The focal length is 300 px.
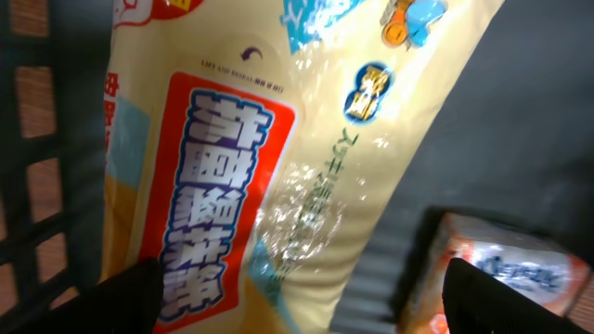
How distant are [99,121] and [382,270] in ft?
0.50

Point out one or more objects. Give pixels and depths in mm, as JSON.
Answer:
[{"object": "orange packet", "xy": [501, 269], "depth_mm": 128}]

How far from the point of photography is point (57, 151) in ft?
0.41

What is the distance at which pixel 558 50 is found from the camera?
117 millimetres

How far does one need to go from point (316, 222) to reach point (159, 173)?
0.217ft

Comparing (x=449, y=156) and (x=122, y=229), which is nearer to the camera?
(x=122, y=229)

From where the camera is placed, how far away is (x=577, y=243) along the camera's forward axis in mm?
139

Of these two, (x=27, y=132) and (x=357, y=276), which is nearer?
(x=27, y=132)

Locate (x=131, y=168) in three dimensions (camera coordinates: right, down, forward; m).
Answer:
(-0.047, 0.000, 0.084)

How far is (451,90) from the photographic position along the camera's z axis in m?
0.12

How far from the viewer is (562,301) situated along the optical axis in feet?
0.42

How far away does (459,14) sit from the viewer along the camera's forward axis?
0.11 metres

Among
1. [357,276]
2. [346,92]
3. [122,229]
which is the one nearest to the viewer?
[122,229]

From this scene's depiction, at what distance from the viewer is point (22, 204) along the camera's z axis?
0.381 feet

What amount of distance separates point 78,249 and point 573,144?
0.23 metres

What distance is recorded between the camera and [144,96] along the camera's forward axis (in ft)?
0.26

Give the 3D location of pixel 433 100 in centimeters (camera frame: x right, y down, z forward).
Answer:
(5.4, -2.7, 11.9)

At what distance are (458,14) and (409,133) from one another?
4.5 centimetres
